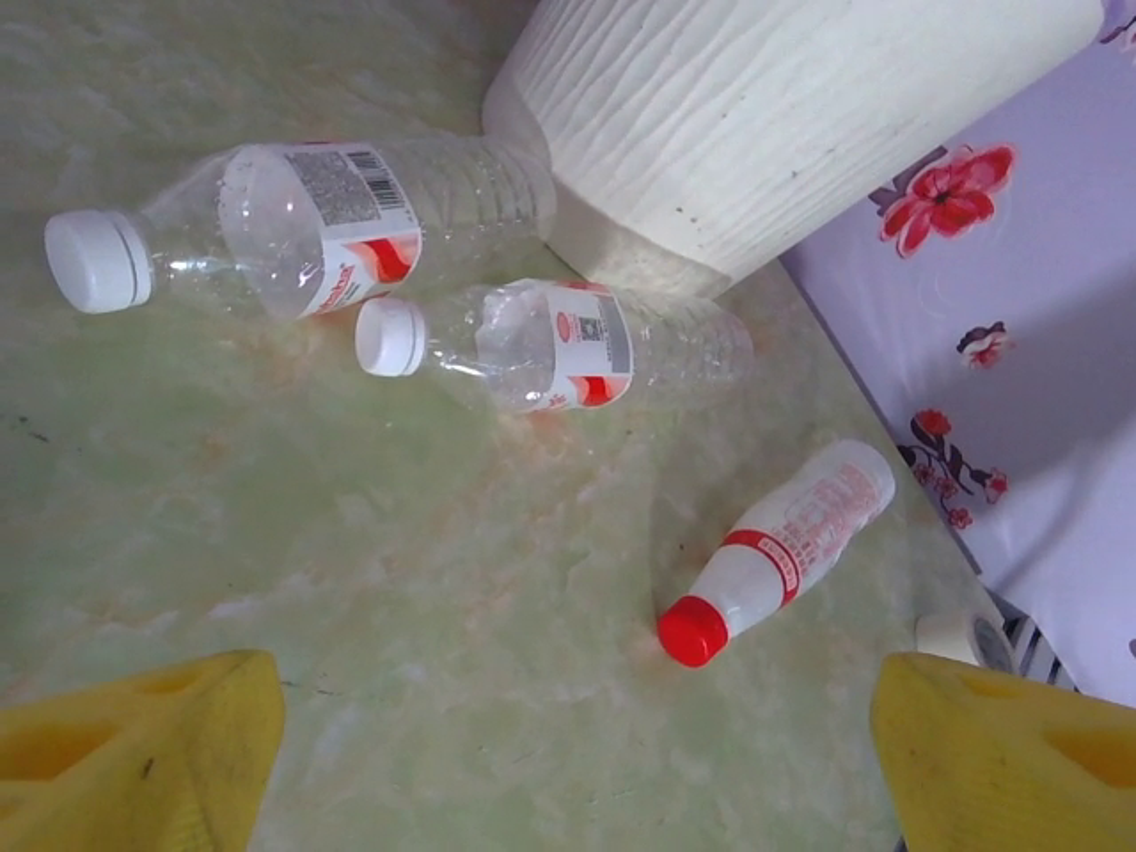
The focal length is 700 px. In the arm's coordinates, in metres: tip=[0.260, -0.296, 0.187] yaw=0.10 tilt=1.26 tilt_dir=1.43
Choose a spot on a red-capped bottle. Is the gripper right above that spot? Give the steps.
Red-capped bottle: pixel (781, 552)
Where the gripper would land: (227, 807)
Offset right in the image ≈ 0.216 m
Offset up in the image ≈ 0.132 m
Image right, in the arm's axes = (cos(yaw), sin(yaw)) = (cos(0.10), sin(0.10)) = (0.995, 0.100)
Image up, in the arm's axes = (-sin(yaw), cos(yaw)) = (-0.100, 0.995)
Move = offset right × image right + offset up × image up = 0.216 × (0.995, 0.100) + 0.132 × (-0.100, 0.995) = (0.202, 0.153) m
New position = tip + move = (0.260, -0.296) + (0.202, 0.153) = (0.462, -0.143) m
Distance to move = √(0.202² + 0.153²) = 0.253 m
Lined up (within 0.02 m)? 0.253 ≥ 0.02, so no
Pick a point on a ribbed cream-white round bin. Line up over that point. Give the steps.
Ribbed cream-white round bin: pixel (764, 107)
Where the gripper would land: (227, 807)
Offset right in the image ≈ 0.114 m
Offset up in the image ≈ 0.290 m
Image right, in the arm's axes = (cos(yaw), sin(yaw)) = (cos(0.10), sin(0.10)) = (0.995, 0.100)
Image up, in the arm's axes = (-sin(yaw), cos(yaw)) = (-0.100, 0.995)
Move = offset right × image right + offset up × image up = 0.114 × (0.995, 0.100) + 0.290 × (-0.100, 0.995) = (0.084, 0.300) m
New position = tip + move = (0.260, -0.296) + (0.084, 0.300) = (0.344, 0.004) m
Distance to move = √(0.084² + 0.300²) = 0.312 m
Already lined up (within 0.02 m)? 0.312 ≥ 0.02, so no
